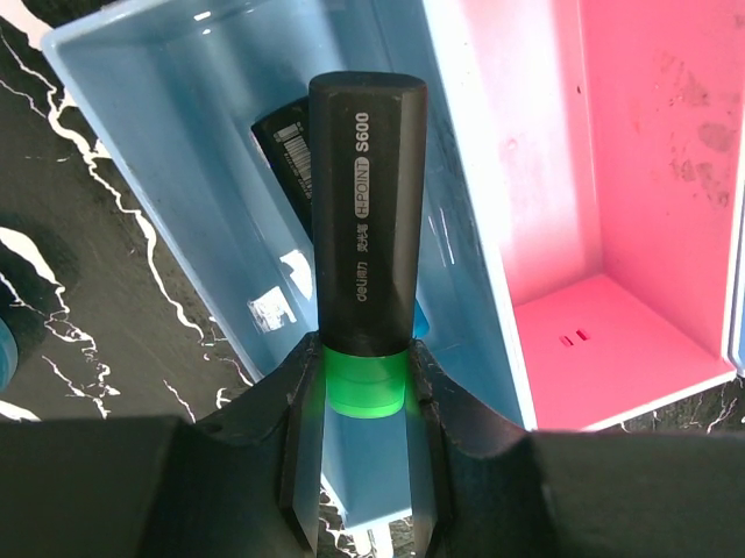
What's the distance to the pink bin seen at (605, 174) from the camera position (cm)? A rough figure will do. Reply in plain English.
The distance from the camera to the pink bin seen at (605, 174) is 19 cm.
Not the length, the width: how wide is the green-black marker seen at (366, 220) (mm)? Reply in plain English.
The green-black marker seen at (366, 220) is roughly 26 mm across.
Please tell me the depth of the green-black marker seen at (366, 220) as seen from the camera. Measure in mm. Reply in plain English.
The distance between the lens and the green-black marker seen at (366, 220) is 105 mm.
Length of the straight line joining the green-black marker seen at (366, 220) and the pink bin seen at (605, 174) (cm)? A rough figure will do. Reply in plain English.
Measured point to point, the green-black marker seen at (366, 220) and the pink bin seen at (605, 174) are 13 cm apart.
